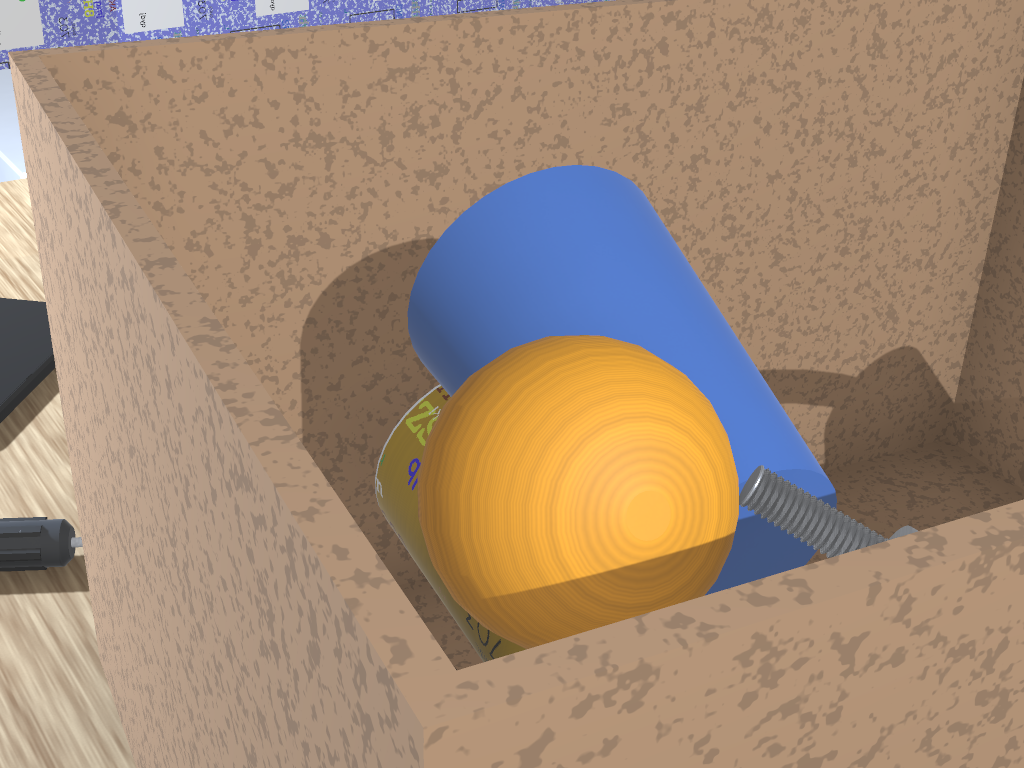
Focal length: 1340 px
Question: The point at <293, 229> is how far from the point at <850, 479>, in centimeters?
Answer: 29.2 cm

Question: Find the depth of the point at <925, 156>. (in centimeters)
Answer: 54.7 cm

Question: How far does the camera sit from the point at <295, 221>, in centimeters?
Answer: 43.4 cm

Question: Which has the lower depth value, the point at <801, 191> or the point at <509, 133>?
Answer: the point at <509, 133>

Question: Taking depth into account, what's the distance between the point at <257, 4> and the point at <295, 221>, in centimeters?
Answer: 312.7 cm

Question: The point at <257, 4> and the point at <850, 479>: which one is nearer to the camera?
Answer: the point at <850, 479>

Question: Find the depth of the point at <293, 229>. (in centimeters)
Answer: 43.5 cm

